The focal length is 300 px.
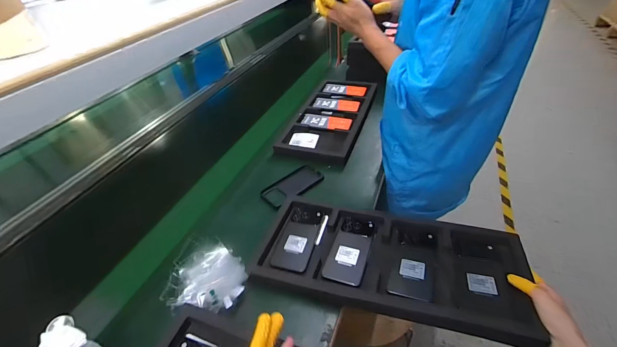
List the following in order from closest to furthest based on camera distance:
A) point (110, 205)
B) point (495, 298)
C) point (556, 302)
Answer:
point (556, 302), point (495, 298), point (110, 205)

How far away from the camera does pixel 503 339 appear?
425 millimetres

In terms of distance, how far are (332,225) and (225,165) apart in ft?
1.46

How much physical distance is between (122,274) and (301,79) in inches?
42.13

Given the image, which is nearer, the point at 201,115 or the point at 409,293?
the point at 409,293

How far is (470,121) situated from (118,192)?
1350 mm

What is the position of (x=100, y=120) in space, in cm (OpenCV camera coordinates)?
(-132.2, -33.6, 188.5)

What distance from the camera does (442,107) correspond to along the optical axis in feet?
1.78

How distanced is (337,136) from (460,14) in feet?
1.69

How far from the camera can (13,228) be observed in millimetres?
756

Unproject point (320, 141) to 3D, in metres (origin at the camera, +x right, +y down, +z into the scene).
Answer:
(0.038, -0.100, 0.911)

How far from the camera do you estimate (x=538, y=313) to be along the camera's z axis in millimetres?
435

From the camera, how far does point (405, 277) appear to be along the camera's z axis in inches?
20.77

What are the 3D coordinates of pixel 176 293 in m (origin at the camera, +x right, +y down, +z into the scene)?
(-0.249, 0.228, 0.561)

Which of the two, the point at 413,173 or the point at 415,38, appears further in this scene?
the point at 413,173

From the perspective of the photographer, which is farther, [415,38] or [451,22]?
[415,38]

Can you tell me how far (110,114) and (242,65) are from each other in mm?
1012

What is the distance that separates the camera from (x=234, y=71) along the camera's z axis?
149.5 centimetres

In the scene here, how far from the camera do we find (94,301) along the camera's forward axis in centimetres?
59.5

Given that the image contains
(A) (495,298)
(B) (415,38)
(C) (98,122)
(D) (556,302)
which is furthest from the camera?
(C) (98,122)

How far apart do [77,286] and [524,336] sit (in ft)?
4.62

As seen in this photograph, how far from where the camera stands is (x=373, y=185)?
761 mm

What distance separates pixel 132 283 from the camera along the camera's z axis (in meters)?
0.64
